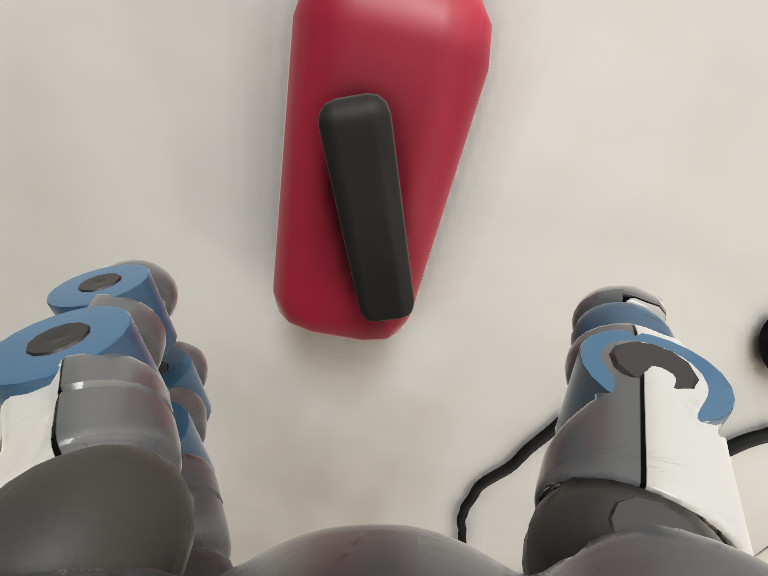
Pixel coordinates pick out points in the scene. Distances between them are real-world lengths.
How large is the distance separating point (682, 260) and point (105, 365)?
12.55 inches

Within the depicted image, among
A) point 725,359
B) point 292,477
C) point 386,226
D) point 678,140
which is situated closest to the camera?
point 386,226

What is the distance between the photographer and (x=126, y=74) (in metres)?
0.187

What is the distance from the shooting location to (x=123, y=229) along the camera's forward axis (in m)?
0.231

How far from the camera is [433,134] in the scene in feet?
0.491

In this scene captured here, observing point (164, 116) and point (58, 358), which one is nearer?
point (58, 358)

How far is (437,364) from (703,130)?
22.8cm

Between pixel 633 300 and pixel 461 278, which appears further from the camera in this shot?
pixel 461 278

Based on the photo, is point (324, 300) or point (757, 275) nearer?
point (324, 300)

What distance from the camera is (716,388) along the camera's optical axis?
2.63 inches

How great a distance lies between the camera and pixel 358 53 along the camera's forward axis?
0.133 metres

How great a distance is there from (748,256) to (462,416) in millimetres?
245

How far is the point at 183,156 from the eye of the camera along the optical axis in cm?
20.8

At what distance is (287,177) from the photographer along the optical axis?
167 mm

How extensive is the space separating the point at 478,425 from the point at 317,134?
0.294m

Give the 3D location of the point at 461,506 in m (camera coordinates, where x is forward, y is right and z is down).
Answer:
(0.395, 0.088, 0.247)

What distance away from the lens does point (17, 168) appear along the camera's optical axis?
21.1 centimetres

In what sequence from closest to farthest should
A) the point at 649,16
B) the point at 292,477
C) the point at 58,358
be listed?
the point at 58,358
the point at 649,16
the point at 292,477

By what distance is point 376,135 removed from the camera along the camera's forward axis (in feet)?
0.420

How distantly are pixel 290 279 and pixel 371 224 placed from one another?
0.215 feet

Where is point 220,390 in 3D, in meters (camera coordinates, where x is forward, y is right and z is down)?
(0.308, -0.144, 0.090)

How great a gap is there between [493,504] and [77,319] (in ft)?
1.486

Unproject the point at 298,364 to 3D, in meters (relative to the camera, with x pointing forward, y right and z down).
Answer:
(0.293, -0.072, 0.064)
